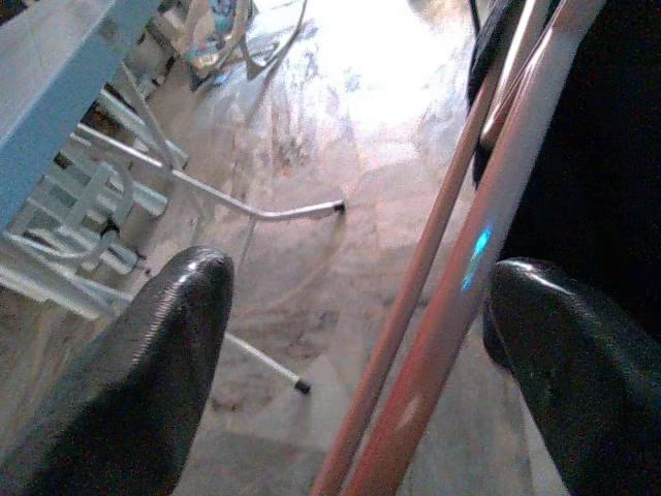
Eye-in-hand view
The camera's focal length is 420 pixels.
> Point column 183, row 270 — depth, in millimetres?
Somewhere near 81 mm.
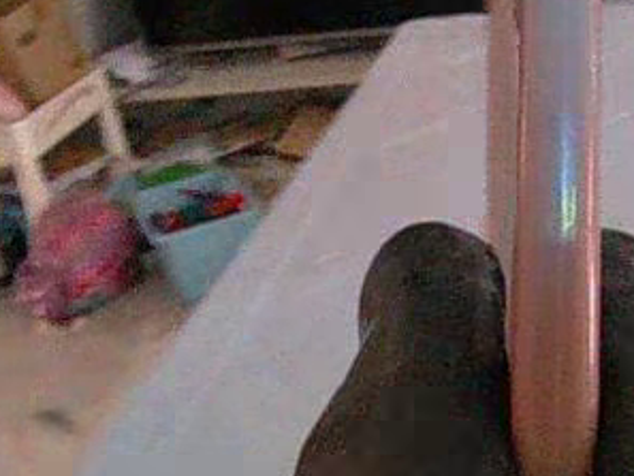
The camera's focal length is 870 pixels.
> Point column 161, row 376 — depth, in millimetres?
Somewhere near 330 mm.
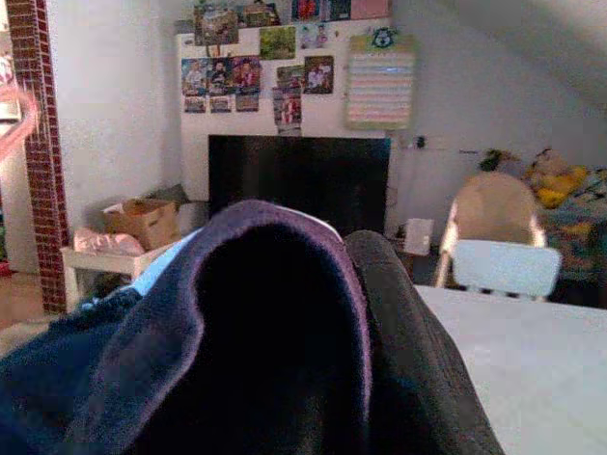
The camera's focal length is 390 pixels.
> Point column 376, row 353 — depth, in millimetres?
Somewhere near 62 mm.
